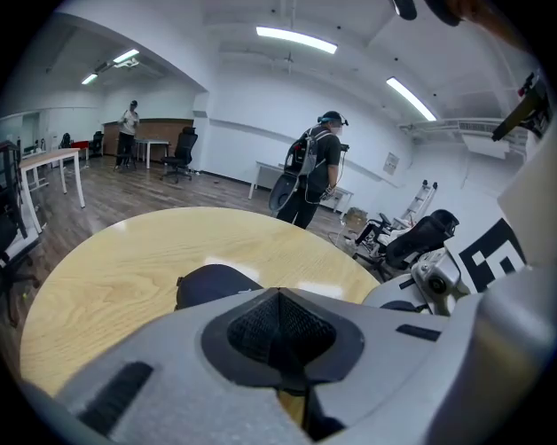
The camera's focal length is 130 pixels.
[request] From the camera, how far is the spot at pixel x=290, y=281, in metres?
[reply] 0.210
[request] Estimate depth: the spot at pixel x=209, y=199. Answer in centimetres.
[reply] 213.2
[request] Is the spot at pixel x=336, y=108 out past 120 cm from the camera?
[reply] yes
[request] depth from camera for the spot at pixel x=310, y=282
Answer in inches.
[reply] 8.7
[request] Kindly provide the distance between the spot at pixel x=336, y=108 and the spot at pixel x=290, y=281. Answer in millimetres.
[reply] 3992
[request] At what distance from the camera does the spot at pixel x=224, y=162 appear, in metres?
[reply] 3.270
